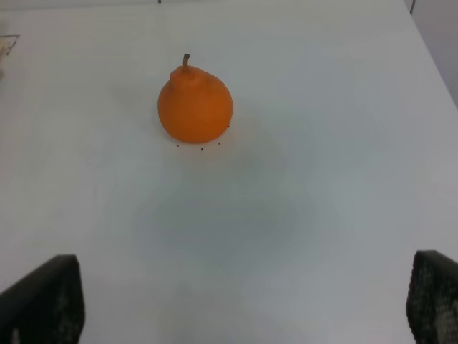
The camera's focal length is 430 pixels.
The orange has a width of 8.5 cm.
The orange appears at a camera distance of 46.5 cm.
